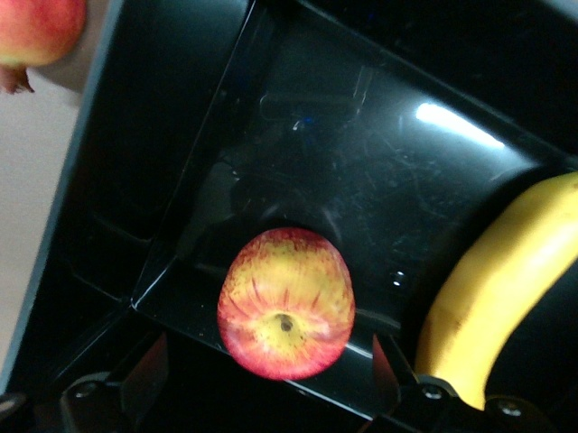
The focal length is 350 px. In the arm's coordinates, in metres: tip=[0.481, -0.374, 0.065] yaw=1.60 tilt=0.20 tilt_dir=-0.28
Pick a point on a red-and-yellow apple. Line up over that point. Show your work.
Red-and-yellow apple: pixel (286, 301)
Spot straight below the gripper: (270, 350)
Error right in the image ≈ 0.008 m
Error up in the image ≈ 0.027 m
Image right, in the arm's axes = (cos(yaw), sin(yaw)) = (cos(1.60), sin(1.60)) = (-0.029, 1.000)
Image up, in the arm's axes = (-sin(yaw), cos(yaw)) = (-1.000, -0.029)
Move = error right * image right + error up * image up = 0.008 * (-0.029, 1.000) + 0.027 * (-1.000, -0.029) = (-0.027, 0.007) m
Goal = tip + move = (0.481, -0.374) + (-0.027, 0.007) = (0.454, -0.367) m
Distance to move = sqrt((-0.027)^2 + 0.007^2) = 0.028 m
Already lined up (within 0.02 m)? 0.028 >= 0.02, so no
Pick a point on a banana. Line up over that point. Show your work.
Banana: pixel (501, 310)
Spot straight below the gripper: (270, 350)
Error right in the image ≈ 0.119 m
Error up in the image ≈ 0.007 m
Image right, in the arm's axes = (cos(yaw), sin(yaw)) = (cos(1.60), sin(1.60)) = (-0.029, 1.000)
Image up, in the arm's axes = (-sin(yaw), cos(yaw)) = (-1.000, -0.029)
Move = error right * image right + error up * image up = 0.119 * (-0.029, 1.000) + 0.007 * (-1.000, -0.029) = (-0.010, 0.119) m
Goal = tip + move = (0.481, -0.374) + (-0.010, 0.119) = (0.471, -0.255) m
Distance to move = sqrt((-0.010)^2 + 0.119^2) = 0.119 m
Already lined up (within 0.02 m)? 0.119 >= 0.02, so no
